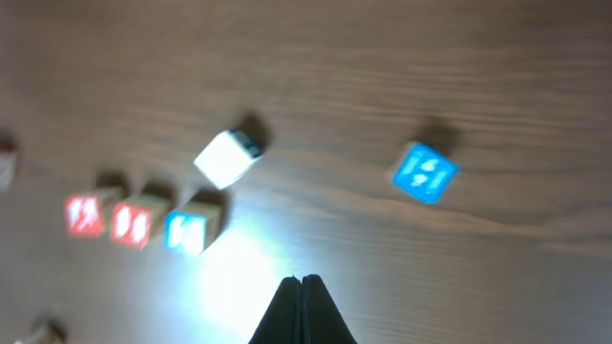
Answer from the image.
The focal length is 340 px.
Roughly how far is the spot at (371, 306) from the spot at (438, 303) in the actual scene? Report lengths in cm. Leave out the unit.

5.2

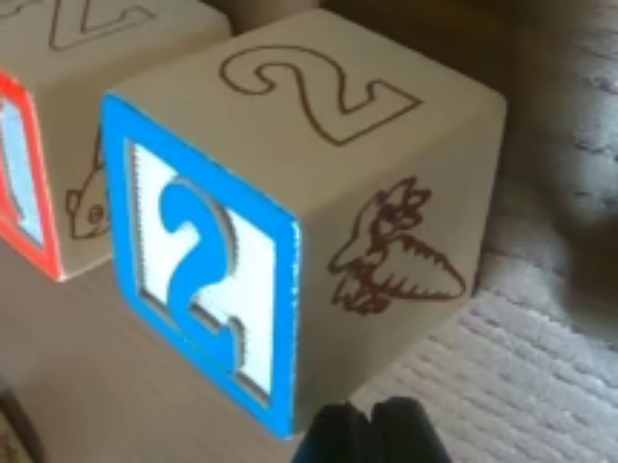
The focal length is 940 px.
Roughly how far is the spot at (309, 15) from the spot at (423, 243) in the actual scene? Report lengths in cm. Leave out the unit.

3.0

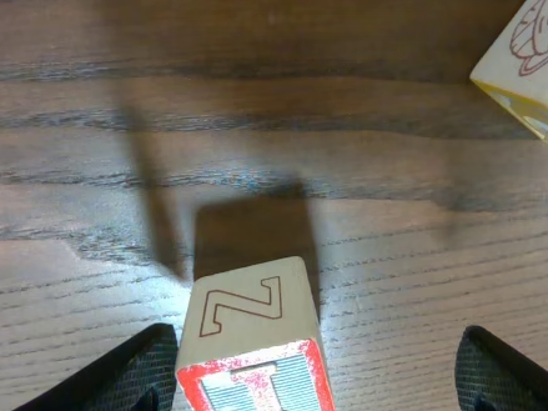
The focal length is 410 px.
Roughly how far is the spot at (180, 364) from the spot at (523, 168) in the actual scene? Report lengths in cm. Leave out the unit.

9.5

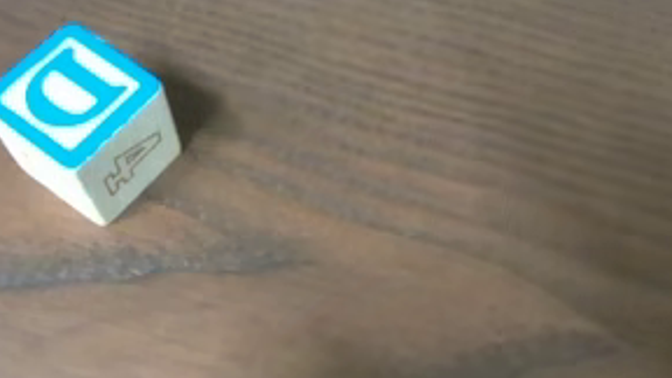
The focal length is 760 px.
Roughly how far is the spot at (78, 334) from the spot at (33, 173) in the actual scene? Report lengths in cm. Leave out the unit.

4.2

